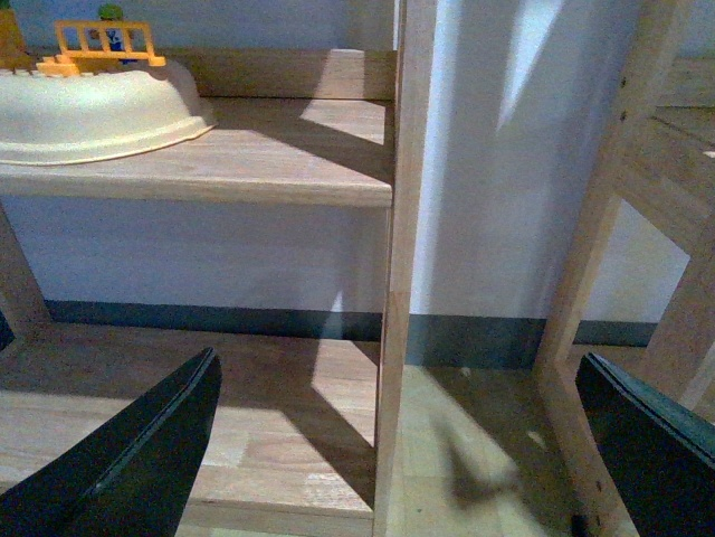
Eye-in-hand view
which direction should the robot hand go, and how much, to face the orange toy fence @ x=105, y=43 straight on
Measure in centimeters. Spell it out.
left twenty-two centimetres / up five centimetres

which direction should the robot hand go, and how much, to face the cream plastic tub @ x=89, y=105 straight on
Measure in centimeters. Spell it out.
left twenty centimetres / up one centimetre

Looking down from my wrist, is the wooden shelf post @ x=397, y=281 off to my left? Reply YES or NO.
NO

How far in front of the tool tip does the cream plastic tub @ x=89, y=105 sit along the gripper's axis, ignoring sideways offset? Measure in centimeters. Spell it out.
twenty-six centimetres

